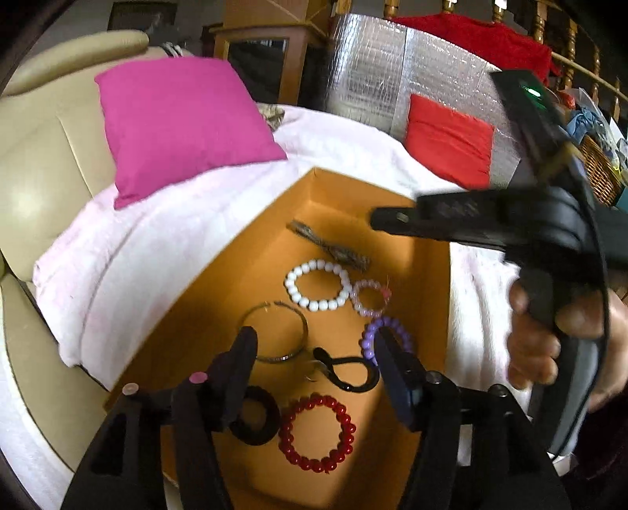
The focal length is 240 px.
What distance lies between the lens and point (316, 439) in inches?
5.97

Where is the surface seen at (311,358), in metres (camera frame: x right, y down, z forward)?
(-0.001, 0.076, 0.196)

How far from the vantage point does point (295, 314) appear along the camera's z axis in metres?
0.224

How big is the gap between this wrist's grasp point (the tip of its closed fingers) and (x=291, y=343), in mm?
81

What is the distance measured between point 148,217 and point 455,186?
2.591ft

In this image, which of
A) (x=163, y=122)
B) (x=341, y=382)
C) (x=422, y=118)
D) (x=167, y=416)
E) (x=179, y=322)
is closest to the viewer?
(x=167, y=416)

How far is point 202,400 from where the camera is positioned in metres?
0.066

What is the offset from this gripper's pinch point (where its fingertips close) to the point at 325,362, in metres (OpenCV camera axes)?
(0.010, 0.043, 0.060)

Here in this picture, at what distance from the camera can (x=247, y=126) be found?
44.4 centimetres

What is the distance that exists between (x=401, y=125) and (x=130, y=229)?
1.083 metres

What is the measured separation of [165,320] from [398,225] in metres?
0.175

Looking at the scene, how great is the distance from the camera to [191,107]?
0.353 metres

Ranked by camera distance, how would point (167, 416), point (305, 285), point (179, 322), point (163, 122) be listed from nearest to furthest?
1. point (167, 416)
2. point (179, 322)
3. point (305, 285)
4. point (163, 122)

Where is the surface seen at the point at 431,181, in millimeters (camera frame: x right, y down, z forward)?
(327, -244, 578)

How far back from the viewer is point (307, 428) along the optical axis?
0.157 m

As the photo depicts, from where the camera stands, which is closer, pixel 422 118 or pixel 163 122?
pixel 163 122

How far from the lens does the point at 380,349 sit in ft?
0.329

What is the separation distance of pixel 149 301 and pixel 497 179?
1.349 meters

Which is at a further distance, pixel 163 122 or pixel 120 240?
pixel 163 122

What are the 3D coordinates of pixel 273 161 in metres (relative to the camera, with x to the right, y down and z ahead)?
(-0.089, -0.241, 0.498)

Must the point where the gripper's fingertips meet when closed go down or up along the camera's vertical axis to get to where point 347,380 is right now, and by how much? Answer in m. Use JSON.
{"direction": "down", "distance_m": 0.059}

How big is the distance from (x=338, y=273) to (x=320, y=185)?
0.146 m

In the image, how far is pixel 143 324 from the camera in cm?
20.1

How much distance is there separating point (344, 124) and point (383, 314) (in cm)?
63.4

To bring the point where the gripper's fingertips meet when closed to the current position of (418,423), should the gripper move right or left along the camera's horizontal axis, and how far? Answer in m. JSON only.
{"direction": "right", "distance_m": 0.035}

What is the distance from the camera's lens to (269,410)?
16.0cm

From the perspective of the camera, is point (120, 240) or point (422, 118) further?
point (422, 118)
